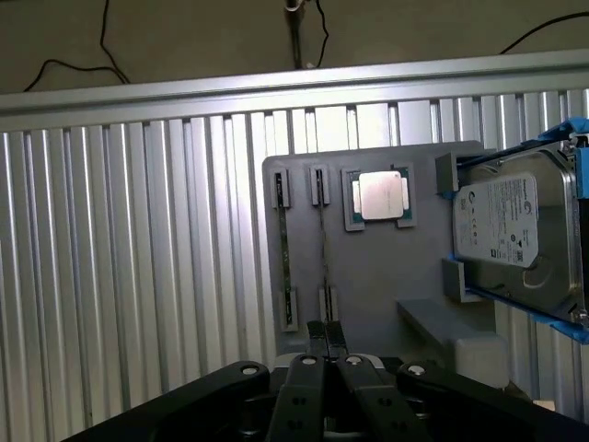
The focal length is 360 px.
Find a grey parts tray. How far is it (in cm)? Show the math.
Position in the image: (385, 261)
Edges: (270, 259), (452, 247)
Size in pixels = sqrt((452 - 270)^2 + (259 - 247)^2) = 182 px
Physical size ≈ 16.9 cm
Depth = focal length * physical size / size in pixels = 360 * 16.9 / 182 = 33.4 cm
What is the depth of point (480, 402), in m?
0.086
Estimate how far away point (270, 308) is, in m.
0.346
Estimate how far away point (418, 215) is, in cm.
33.4
